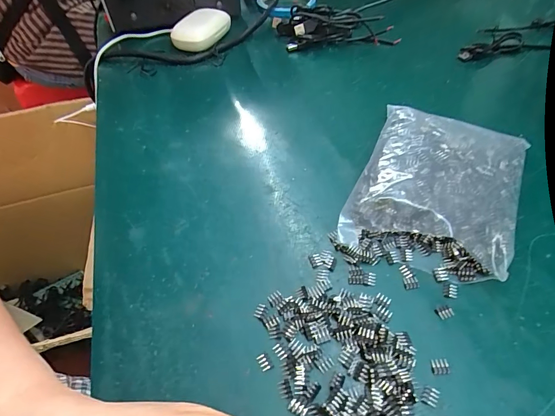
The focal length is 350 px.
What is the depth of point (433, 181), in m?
0.257
